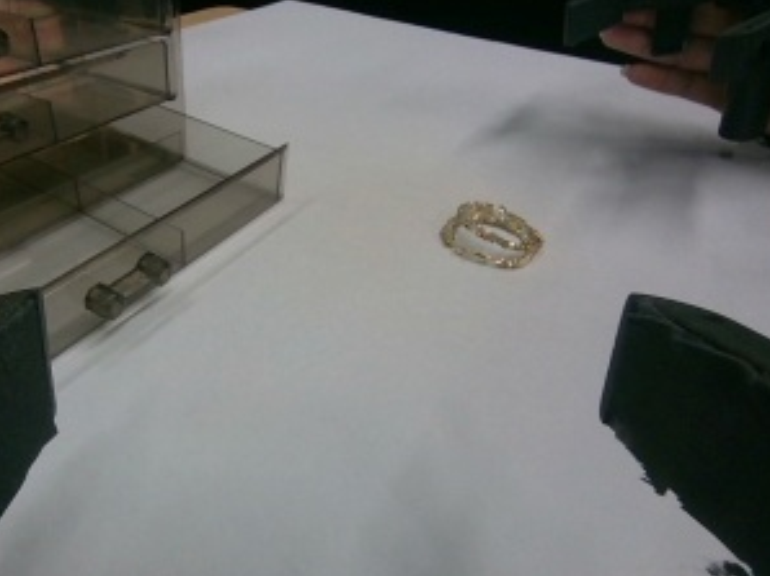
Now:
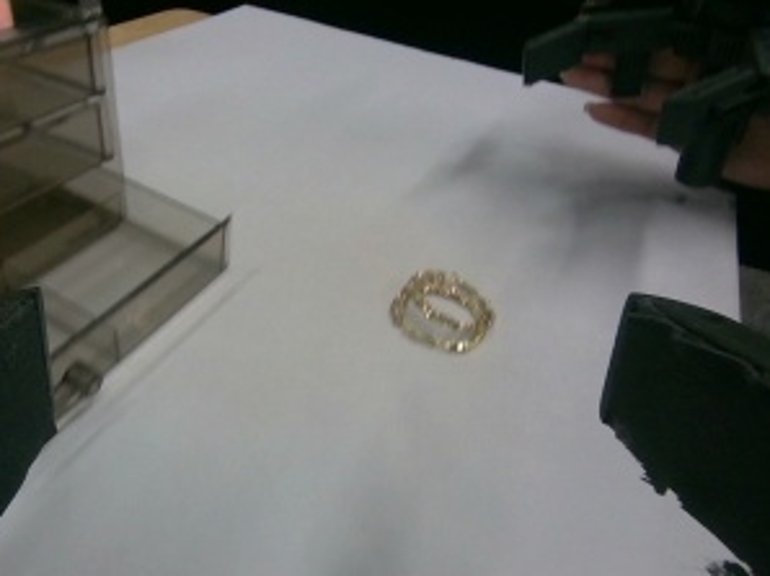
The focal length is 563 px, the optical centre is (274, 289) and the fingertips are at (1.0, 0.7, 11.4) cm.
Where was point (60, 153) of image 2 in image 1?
[126, 89]
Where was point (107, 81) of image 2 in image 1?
[173, 27]
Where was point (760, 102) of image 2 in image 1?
out of view
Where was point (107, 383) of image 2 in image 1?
[174, 282]
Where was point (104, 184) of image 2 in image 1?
[166, 123]
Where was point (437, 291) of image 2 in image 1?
[486, 218]
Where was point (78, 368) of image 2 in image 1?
[151, 255]
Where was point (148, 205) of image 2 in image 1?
[207, 139]
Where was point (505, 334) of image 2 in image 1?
[555, 257]
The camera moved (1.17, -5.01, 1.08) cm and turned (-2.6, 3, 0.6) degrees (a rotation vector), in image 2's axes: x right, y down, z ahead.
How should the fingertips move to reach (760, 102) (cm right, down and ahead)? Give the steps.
Match in image 1: out of view, so can't triangulate
Depth ~ 24.9 cm
Right of the camera ~ 21.8 cm
Down from the camera ~ -8.4 cm
From the fingertips = (right, down, depth) - fingertips = (21.8, -8.4, 24.9) - (1.0, 0.7, 11.4) = (20.8, -9.1, 13.5) cm
If I closed now, would that point be between the fingertips? no
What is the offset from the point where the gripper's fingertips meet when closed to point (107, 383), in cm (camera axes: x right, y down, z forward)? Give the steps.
Match in image 1: (174, 282)
Lens distortion: small
Corrected for the turn = (174, 282) rotated by (2.6, -3, -0.6) degrees = (143, 257)
Disparity in y = 257 - 383 = -126 px
Pixels from centre = 257 - 289 = -32 px
Depth = (focal length * move down - pixels from centre * move ahead) / disparity = (563 * (-5.01) - (-32) * 1.08) / (-126) = (-2820.63 - (-34.56)) / (-126) = -2786.07 / (-126) = 22.1 cm
Right of the camera = (x - centre x) * depth / focal length = (107 - 274) * 22.1 / 563 = -6.6 cm
Down from the camera = (y - centre y) * depth / focal length = (383 - 289) * 22.1 / 563 = 3.7 cm
From the fingertips = (right, down, depth) - fingertips = (-6.6, 3.7, 22.1) - (1.0, 0.7, 11.4) = (-7.6, 3.0, 10.7) cm
If I closed now, would that point be between the fingertips? no
